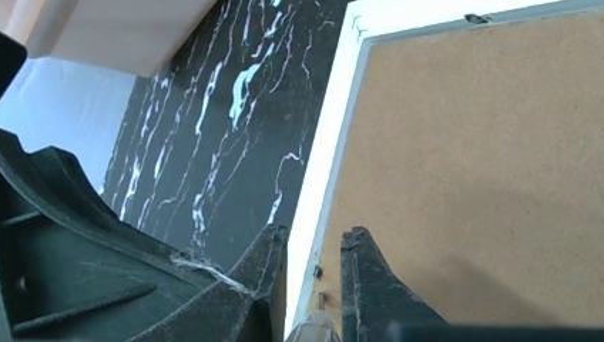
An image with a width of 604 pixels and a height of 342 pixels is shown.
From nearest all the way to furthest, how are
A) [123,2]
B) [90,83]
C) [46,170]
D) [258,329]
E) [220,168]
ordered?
1. [258,329]
2. [46,170]
3. [220,168]
4. [123,2]
5. [90,83]

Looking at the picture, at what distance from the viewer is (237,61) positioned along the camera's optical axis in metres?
0.40

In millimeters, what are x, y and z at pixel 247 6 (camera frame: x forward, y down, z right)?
(412, -109, -36)

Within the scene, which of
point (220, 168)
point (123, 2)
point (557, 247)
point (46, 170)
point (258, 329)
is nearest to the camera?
point (258, 329)

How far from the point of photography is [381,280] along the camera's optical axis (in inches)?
4.08

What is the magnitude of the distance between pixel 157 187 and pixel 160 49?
0.11 metres

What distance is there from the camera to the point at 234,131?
38.0cm

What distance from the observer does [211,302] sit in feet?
0.32

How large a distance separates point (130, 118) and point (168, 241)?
203mm

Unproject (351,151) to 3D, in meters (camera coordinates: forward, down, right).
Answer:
(0.230, -0.007, 0.019)

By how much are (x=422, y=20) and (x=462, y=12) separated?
1.9 centimetres

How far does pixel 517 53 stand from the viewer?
172mm

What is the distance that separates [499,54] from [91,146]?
537 millimetres

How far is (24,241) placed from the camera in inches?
8.71

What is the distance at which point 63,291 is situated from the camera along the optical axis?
21.5 centimetres

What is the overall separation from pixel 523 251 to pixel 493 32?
69mm

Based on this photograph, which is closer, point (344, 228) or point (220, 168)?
point (344, 228)

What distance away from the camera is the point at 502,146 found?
0.17 metres

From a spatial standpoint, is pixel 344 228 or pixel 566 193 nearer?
pixel 566 193

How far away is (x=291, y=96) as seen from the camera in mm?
328

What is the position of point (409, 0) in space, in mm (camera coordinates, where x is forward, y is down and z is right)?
(216, -60, 38)

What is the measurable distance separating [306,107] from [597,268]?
0.636 ft

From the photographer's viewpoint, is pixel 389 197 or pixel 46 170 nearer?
pixel 389 197
